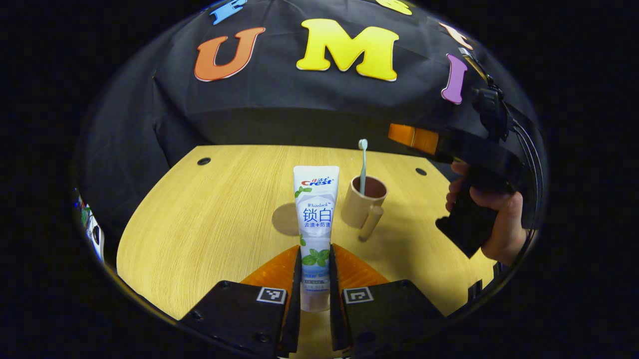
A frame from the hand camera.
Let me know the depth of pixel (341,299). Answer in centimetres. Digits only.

6

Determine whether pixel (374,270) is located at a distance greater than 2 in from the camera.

yes

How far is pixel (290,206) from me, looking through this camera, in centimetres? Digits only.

36

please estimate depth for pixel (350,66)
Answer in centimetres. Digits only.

39

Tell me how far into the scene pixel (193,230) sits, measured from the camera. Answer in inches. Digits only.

10

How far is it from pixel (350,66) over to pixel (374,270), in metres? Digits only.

0.61

